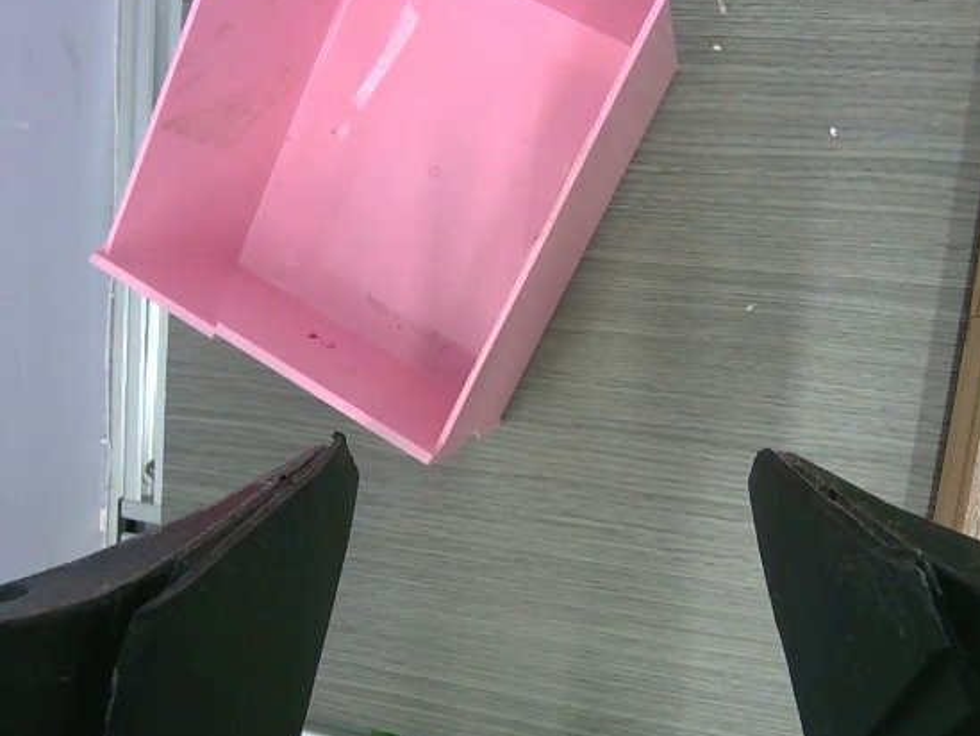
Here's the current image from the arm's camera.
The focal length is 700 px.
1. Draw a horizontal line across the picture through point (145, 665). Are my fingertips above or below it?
above
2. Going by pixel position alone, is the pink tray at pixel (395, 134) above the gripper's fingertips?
yes
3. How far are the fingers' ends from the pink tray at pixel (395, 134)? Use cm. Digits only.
20.6
